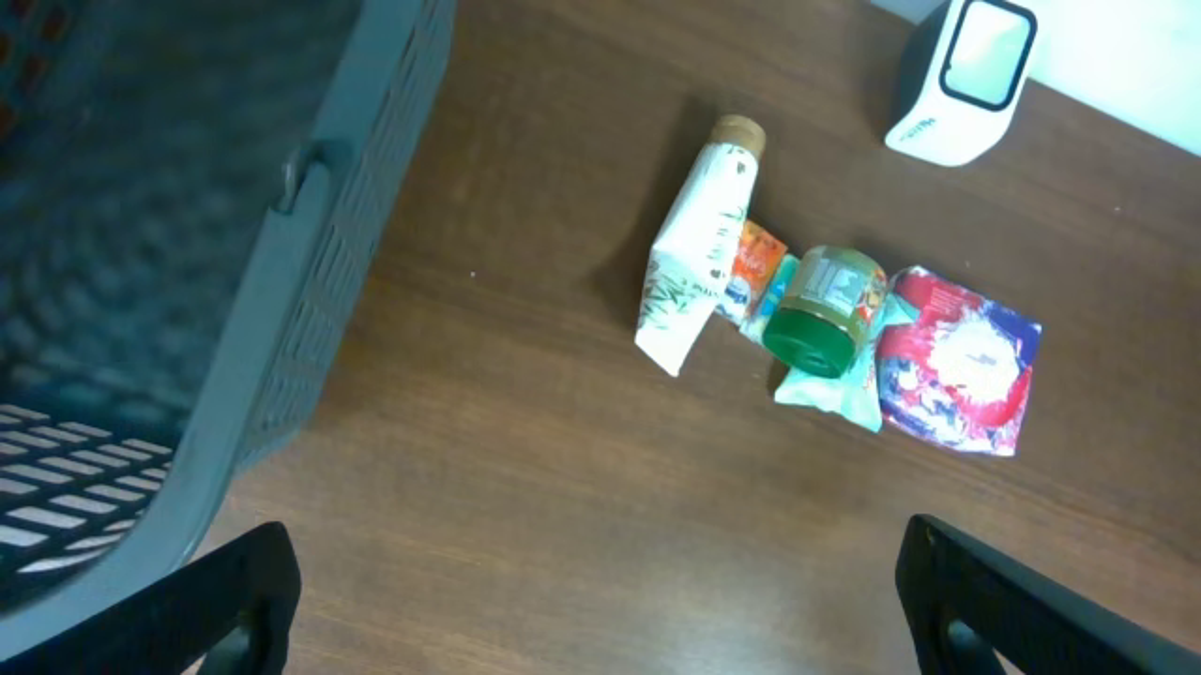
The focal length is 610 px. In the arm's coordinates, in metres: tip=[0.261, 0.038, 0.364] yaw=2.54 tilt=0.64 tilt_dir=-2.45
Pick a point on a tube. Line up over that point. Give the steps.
Tube: at (695, 250)
Where the gripper would land: (497, 459)
Gap right in the picture: about 0.144 m
Gap up in the picture: about 0.162 m
Picture right, in the arm's axes = (cos(yaw), sin(yaw)) = (cos(2.54), sin(2.54)) = (-0.824, 0.566)
Picture up, in the arm's axes = (-sin(yaw), cos(yaw)) = (-0.566, -0.824)
Move = gap right * picture right + gap up * picture up = 0.144 * (-0.824, 0.566) + 0.162 * (-0.566, -0.824) = (-0.210, -0.052) m
Target = tip + move = (0.261, 0.038) + (-0.210, -0.052) = (0.051, -0.014) m
Distance to move = sqrt((-0.210)^2 + (-0.052)^2) = 0.216 m
Lined up before moving (within 0.02 m)? 0.216 >= 0.02, so no
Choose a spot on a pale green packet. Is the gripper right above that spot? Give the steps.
Pale green packet: at (845, 394)
Where the gripper would land: (497, 459)
Gap right in the picture: about 0.268 m
Gap up in the picture: about 0.053 m
Picture right, in the arm's axes = (cos(yaw), sin(yaw)) = (cos(2.54), sin(2.54)) = (-0.824, 0.566)
Picture up, in the arm's axes = (-sin(yaw), cos(yaw)) = (-0.566, -0.824)
Move = gap right * picture right + gap up * picture up = 0.268 * (-0.824, 0.566) + 0.053 * (-0.566, -0.824) = (-0.251, 0.108) m
Target = tip + move = (0.261, 0.038) + (-0.251, 0.108) = (0.010, 0.146) m
Distance to move = sqrt((-0.251)^2 + 0.108^2) = 0.273 m
Lined up (within 0.02 m)? 0.273 >= 0.02, so no
